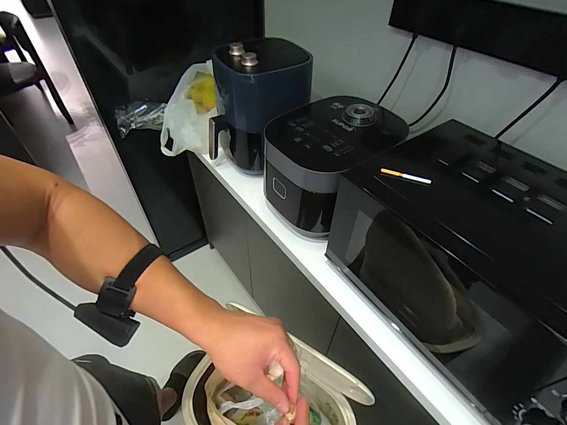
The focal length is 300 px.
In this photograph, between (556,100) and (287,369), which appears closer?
(287,369)

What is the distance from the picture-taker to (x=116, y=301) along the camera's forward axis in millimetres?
342

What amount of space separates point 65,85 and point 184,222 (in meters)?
1.548

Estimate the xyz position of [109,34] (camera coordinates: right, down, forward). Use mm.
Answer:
(-794, -815, 1366)

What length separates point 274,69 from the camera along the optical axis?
0.672 m

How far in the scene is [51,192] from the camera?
320 millimetres

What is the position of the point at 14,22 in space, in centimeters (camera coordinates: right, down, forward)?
(-140.3, -99.2, 155.6)

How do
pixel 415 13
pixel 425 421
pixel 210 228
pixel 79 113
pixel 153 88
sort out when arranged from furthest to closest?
pixel 79 113 > pixel 210 228 > pixel 153 88 > pixel 415 13 > pixel 425 421

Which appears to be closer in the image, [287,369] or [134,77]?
[287,369]

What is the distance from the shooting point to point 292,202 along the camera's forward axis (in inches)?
25.85

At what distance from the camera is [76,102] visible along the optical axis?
215.3cm

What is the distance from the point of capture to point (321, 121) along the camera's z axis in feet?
2.232

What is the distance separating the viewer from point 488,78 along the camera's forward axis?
2.007ft

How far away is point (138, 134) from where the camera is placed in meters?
1.701

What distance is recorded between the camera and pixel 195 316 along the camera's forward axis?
0.343 metres

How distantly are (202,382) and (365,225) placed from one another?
0.464 meters

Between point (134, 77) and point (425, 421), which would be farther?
point (134, 77)

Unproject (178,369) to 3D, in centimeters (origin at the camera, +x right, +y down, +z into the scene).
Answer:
(-39.3, 58.7, 112.5)

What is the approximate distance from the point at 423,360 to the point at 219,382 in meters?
0.433

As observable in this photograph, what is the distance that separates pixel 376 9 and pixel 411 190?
530mm

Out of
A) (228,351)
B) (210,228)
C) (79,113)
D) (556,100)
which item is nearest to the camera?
(228,351)

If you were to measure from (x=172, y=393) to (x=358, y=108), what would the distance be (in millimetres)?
1065

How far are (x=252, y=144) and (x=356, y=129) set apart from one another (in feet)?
0.950
